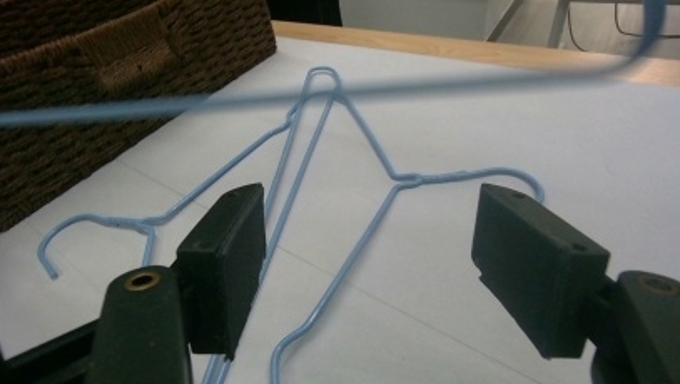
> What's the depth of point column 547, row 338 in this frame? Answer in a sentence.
Measured from the camera, point column 547, row 338 is 75 mm away.
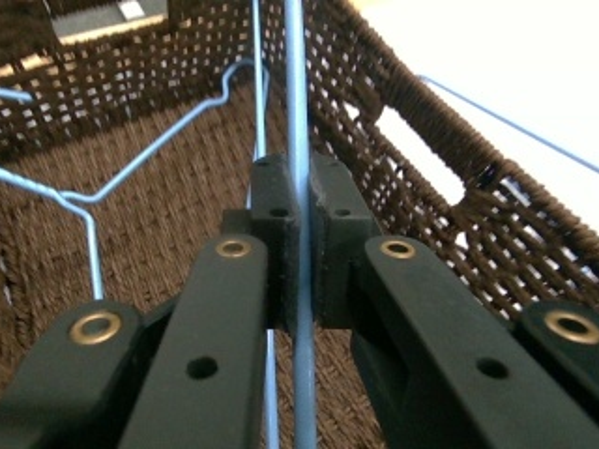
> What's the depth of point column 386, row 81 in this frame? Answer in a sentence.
Measured from the camera, point column 386, row 81 is 256 mm away.
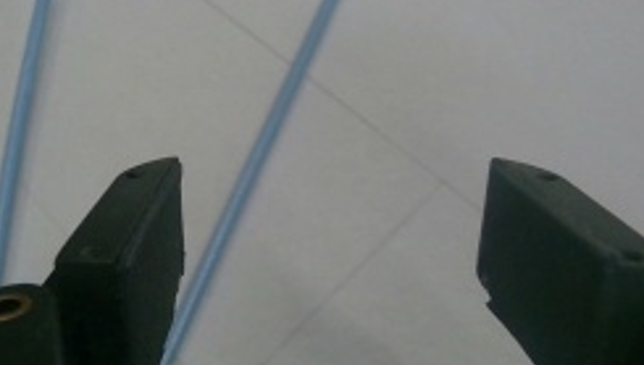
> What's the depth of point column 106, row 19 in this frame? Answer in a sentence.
Measured from the camera, point column 106, row 19 is 203 mm away.
